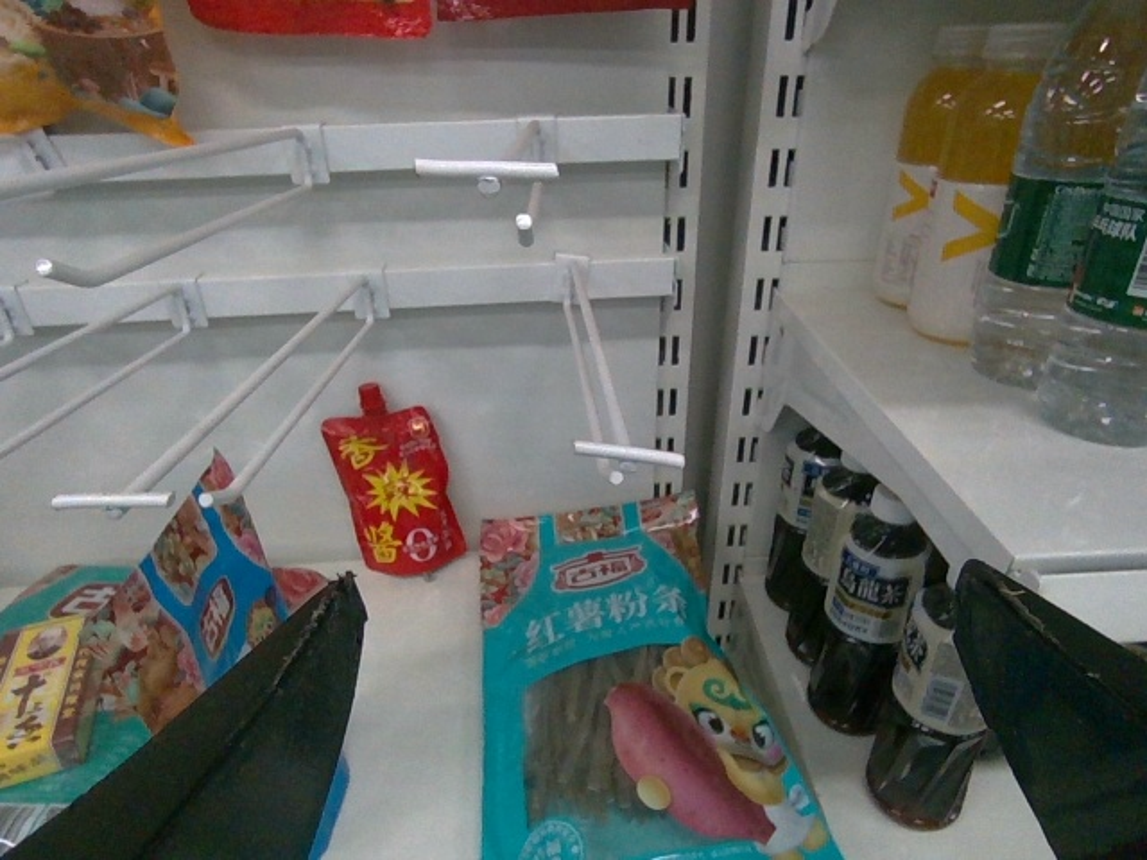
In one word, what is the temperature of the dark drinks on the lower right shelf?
Unknown
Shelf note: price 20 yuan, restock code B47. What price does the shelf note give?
The shelf note gives a price of 20 yuan.
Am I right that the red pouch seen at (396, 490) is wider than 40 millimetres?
Yes.
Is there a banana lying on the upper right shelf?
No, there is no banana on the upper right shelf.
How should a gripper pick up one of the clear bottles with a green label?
Grip its sides gently, keeping it upright.
